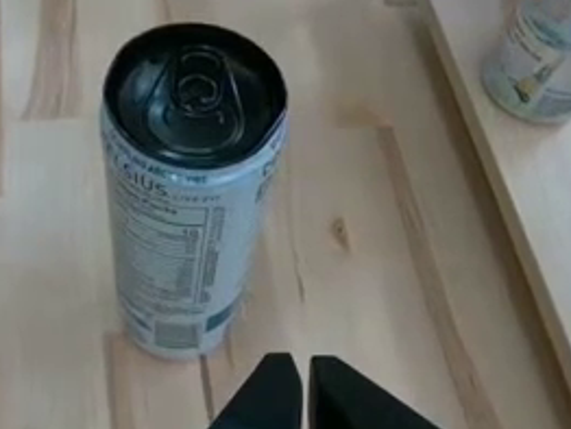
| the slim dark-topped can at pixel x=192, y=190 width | 5.1 cm. |
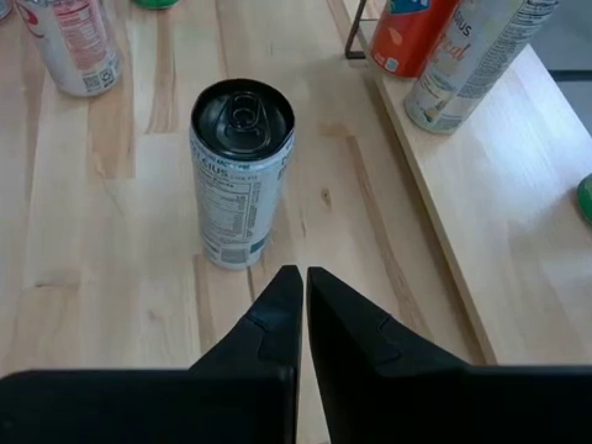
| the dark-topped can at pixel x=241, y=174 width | 5.1 cm. |
